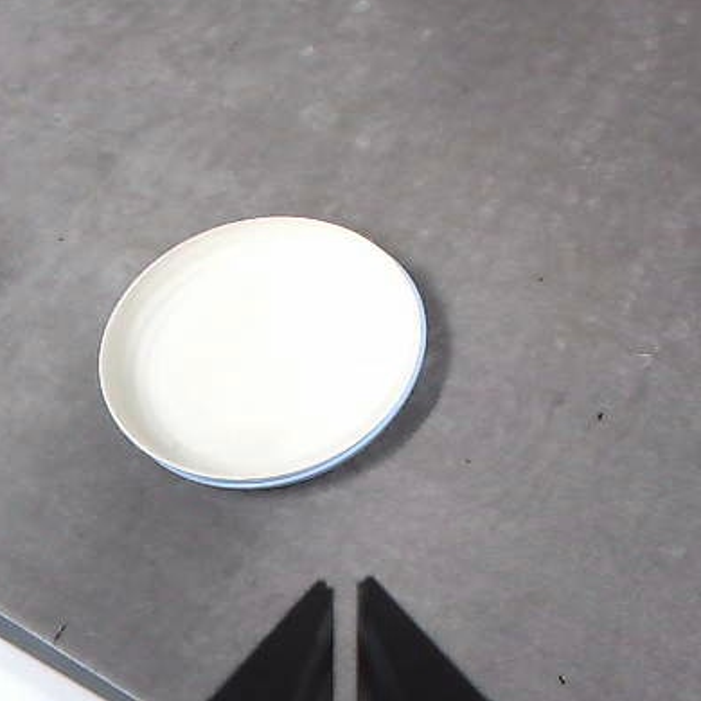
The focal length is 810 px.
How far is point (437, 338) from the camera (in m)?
0.512
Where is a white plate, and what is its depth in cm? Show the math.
Location: (261, 351)
Endpoints: (155, 457), (369, 243)
Size in the image = √((369 − 155)² + (457 − 243)²) = 303 px
True size ≈ 19.3 cm
Depth = focal length × true size / size in the image = 810 × 19.3 / 303 = 51.6 cm
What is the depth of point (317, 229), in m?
0.548
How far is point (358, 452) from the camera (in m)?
0.481
